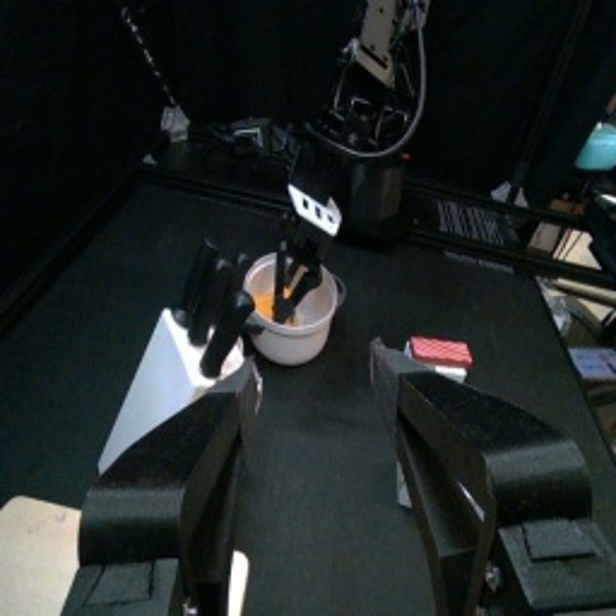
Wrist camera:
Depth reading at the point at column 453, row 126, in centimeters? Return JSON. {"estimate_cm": 80.8}
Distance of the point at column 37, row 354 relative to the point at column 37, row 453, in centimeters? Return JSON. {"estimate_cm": 11.1}
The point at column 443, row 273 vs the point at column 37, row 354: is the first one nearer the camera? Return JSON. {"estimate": false}
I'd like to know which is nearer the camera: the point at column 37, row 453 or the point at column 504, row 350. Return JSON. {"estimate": "point at column 37, row 453"}
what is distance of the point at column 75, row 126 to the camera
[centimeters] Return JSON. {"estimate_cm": 59.0}
